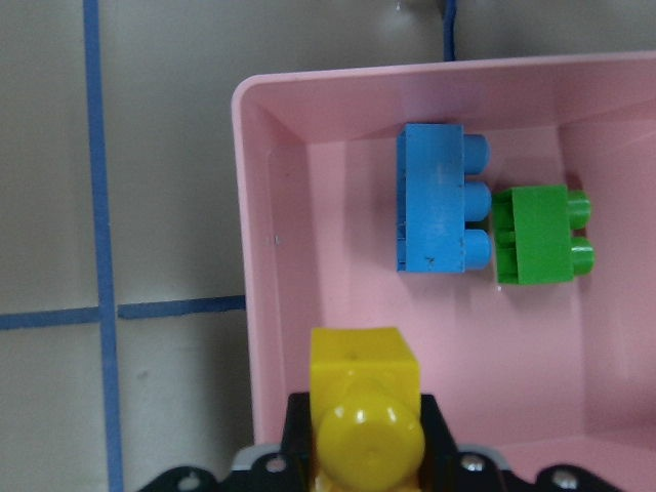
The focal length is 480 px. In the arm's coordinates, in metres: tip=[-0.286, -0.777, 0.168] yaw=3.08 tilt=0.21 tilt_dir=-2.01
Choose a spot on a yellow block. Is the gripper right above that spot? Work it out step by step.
Yellow block: at (365, 399)
Going straight down, the gripper lands at: (367, 418)
Offset right in the picture ≈ -0.006 m
Offset up in the picture ≈ 0.014 m
Picture right, in the arm's axes = (cos(yaw), sin(yaw)) = (cos(3.08), sin(3.08)) = (-0.998, 0.062)
Picture up, in the arm's axes = (-sin(yaw), cos(yaw)) = (-0.062, -0.998)
Move = offset right × picture right + offset up × picture up = -0.006 × (-0.998, 0.062) + 0.014 × (-0.062, -0.998) = (0.005, -0.014) m
Goal = tip + move = (-0.286, -0.777) + (0.005, -0.014) = (-0.281, -0.791) m
Distance to move = √(0.005² + (-0.014)²) = 0.015 m
Lined up (within 0.02 m)? 0.015 < 0.02, so yes
